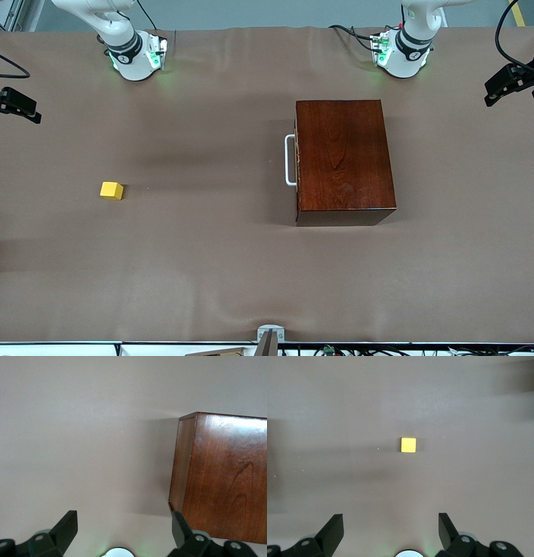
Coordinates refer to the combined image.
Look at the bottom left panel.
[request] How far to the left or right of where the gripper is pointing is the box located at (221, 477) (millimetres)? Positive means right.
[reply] +237
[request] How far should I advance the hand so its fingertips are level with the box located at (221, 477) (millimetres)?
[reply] 261
